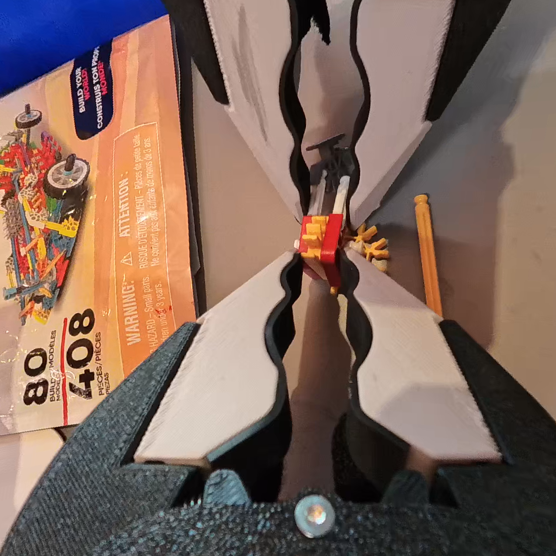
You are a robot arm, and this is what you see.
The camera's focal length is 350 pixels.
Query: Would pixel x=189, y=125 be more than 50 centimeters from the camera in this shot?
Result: No
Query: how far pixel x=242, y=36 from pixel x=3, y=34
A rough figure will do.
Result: 25 centimeters
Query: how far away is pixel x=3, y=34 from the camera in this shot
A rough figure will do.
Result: 26 centimeters
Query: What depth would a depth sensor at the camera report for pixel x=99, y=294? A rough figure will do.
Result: 21 centimeters
